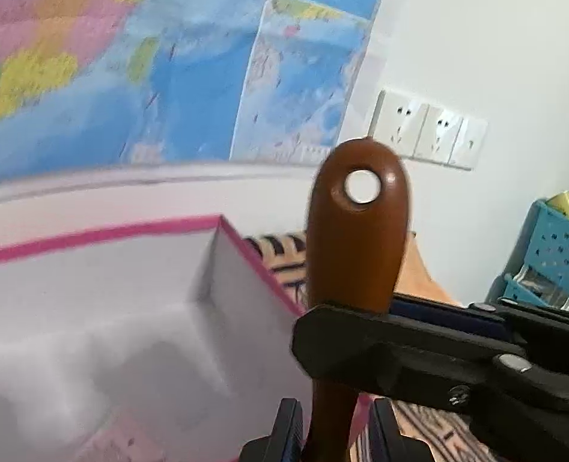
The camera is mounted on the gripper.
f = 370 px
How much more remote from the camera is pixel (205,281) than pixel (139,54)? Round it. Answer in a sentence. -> My estimate is 9 cm.
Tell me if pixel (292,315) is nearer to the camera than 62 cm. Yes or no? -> Yes
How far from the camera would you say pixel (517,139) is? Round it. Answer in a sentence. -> The depth is 60 cm.
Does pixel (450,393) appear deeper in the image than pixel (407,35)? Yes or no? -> No
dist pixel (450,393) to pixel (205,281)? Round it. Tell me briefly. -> About 35 cm apart.
